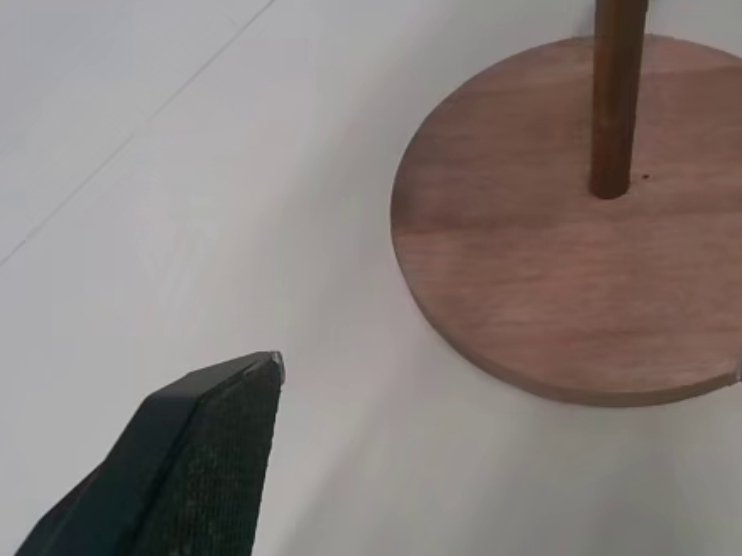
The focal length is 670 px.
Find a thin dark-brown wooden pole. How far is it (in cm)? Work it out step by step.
Position in the image: (621, 73)
Endpoints: (595, 49), (641, 52)
Span in the image = sqrt((641 - 595)^2 + (52 - 49)^2) = 46 px
True span ≈ 1.0 cm
Depth = focal length * true span / span in the image = 670 * 1.0 / 46 = 14.6 cm
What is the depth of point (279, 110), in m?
0.260
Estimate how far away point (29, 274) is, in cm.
24.1
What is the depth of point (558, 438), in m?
0.177
